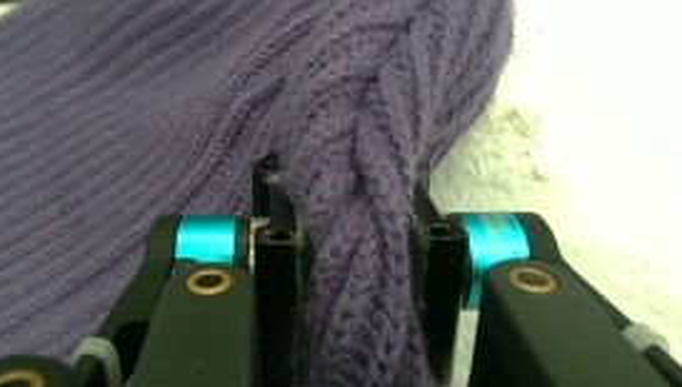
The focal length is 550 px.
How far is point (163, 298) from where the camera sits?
0.065 m

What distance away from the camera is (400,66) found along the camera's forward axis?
0.326 feet

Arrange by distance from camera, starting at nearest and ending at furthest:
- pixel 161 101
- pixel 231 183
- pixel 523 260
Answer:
pixel 523 260, pixel 231 183, pixel 161 101

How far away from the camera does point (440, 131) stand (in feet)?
0.373

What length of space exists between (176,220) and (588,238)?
0.089 m

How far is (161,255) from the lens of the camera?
7.9cm

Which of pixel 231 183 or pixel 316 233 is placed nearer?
pixel 316 233

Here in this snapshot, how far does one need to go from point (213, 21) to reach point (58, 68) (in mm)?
55

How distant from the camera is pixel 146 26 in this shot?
157mm

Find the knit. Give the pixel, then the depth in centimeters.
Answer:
(363,238), 8.6 centimeters

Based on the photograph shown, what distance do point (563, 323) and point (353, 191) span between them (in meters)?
0.037

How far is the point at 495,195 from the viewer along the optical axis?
12.9cm

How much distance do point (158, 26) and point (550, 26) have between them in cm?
11.1

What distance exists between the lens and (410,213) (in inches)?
3.47

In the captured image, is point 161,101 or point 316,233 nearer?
point 316,233

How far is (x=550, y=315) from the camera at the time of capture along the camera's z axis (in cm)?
6.7

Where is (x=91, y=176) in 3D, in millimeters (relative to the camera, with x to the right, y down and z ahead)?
(-68, -5, 142)

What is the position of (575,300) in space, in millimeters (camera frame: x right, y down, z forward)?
(28, 13, 70)
